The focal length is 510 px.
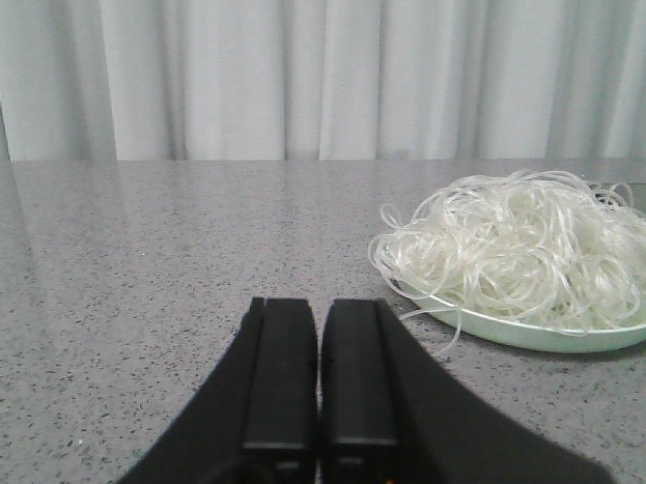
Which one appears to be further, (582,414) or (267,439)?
(582,414)

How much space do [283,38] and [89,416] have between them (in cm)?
55.6

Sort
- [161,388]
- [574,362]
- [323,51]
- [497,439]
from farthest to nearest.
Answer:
1. [323,51]
2. [574,362]
3. [161,388]
4. [497,439]

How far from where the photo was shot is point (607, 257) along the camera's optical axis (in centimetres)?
29.3

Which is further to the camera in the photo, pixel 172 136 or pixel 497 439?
pixel 172 136

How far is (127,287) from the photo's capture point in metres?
0.357

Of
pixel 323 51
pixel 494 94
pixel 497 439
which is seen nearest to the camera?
pixel 497 439

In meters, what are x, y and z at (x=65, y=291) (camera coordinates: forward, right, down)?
(0.352, -0.176, 0.034)

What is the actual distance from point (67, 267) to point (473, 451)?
38.5cm

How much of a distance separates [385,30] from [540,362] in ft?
1.743

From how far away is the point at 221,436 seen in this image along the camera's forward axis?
0.231 feet

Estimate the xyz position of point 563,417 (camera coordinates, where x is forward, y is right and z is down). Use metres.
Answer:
(0.239, 0.110, 0.080)

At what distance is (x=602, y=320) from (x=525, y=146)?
0.496 m

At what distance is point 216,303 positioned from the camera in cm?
33.6

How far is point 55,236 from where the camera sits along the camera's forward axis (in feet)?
1.462

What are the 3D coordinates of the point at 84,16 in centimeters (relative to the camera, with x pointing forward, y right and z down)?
(65.6, -31.2, -29.6)

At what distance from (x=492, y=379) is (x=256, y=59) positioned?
1.759ft

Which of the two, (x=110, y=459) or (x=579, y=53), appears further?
(x=579, y=53)

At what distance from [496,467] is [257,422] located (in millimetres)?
33

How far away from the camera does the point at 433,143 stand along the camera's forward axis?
717mm

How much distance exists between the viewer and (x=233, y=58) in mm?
660

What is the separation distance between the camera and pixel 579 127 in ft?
2.429

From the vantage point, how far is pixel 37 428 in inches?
9.09
